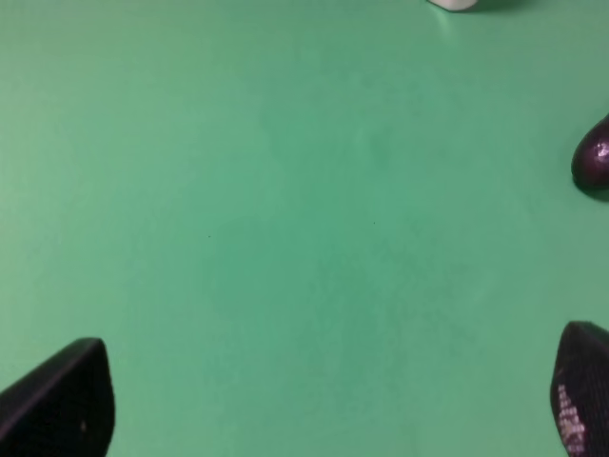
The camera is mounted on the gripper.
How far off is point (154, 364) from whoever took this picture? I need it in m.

It's roughly 0.345 m from the lens.

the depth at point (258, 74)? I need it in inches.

Its depth is about 17.6 in.

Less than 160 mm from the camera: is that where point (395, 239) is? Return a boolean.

false

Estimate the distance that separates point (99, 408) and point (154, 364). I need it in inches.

Around 10.2 in.

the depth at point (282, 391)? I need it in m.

I'd say 0.340 m.

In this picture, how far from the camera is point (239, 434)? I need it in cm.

It's about 32.9 cm away.

